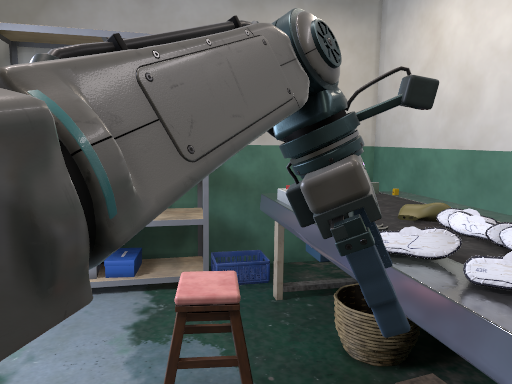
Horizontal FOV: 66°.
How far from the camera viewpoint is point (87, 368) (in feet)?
5.840

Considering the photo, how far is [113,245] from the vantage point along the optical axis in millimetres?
130

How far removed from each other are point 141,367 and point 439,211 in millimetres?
1533

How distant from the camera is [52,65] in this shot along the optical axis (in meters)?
0.131

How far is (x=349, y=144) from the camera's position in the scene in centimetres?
30.8

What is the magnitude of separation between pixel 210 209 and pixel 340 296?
56.23 inches

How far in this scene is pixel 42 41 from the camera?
2.673 metres

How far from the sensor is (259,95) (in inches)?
8.97

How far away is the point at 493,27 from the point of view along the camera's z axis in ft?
7.134

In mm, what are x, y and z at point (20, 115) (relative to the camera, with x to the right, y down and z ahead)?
(-59, -19, 98)

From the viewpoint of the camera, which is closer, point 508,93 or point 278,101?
point 278,101

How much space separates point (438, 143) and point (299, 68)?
2.641 meters

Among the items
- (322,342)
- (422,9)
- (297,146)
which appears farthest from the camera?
(422,9)

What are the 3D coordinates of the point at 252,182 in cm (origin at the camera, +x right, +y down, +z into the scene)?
(-2.9, -7.8, 320.1)

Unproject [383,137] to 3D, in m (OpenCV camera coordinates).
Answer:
(1.068, -0.456, 3.277)

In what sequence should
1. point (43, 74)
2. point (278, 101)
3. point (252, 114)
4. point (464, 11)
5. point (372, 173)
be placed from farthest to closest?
1. point (372, 173)
2. point (464, 11)
3. point (278, 101)
4. point (252, 114)
5. point (43, 74)

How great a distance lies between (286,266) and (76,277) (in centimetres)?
320.3

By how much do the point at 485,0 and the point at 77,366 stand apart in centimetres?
287.4

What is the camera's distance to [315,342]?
6.687 ft

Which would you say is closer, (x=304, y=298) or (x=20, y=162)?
(x=20, y=162)

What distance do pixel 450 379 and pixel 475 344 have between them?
43.63 inches

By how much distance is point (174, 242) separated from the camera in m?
3.119

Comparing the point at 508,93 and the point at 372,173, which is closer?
the point at 508,93
